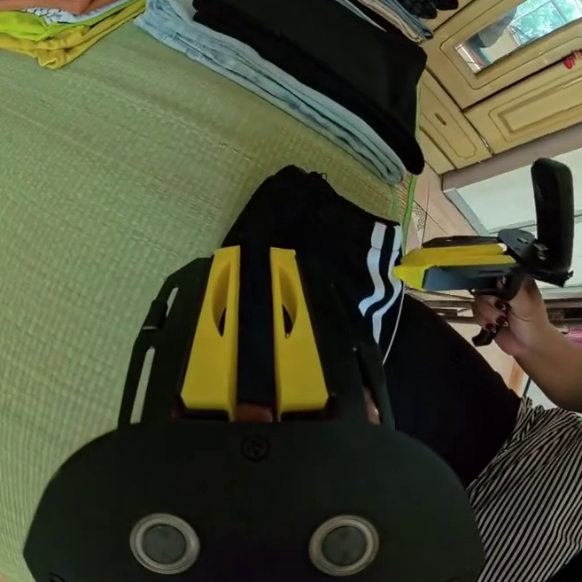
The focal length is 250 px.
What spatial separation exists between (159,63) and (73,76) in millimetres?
119

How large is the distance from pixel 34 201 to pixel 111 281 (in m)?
0.130

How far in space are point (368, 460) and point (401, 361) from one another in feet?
1.035

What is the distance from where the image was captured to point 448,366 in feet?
1.087

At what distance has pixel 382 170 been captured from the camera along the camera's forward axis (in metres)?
0.328

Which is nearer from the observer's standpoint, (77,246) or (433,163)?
(77,246)

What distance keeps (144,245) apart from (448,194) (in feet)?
6.276

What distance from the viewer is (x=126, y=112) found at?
19.2 cm

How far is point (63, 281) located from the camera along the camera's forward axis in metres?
0.180

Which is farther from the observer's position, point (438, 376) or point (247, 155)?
point (438, 376)

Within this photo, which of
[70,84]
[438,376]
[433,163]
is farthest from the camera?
[433,163]

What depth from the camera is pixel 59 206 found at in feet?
0.564

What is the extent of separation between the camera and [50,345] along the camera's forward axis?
0.571 ft

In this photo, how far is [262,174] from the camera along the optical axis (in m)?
0.265

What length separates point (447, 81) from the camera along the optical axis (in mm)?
808

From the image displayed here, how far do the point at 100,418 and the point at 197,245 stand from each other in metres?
0.220

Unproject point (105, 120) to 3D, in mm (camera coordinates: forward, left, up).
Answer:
(183, 203, 187)

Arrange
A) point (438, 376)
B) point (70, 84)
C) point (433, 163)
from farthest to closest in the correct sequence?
point (433, 163), point (438, 376), point (70, 84)

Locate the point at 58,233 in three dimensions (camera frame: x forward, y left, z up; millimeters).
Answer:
(174, 232, 52)

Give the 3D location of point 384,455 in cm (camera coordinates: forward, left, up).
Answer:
(5.2, -2.4, -4.0)

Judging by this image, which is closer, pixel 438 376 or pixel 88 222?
pixel 88 222

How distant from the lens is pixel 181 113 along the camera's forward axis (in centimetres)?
22.0

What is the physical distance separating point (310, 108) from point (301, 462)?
13.91 inches
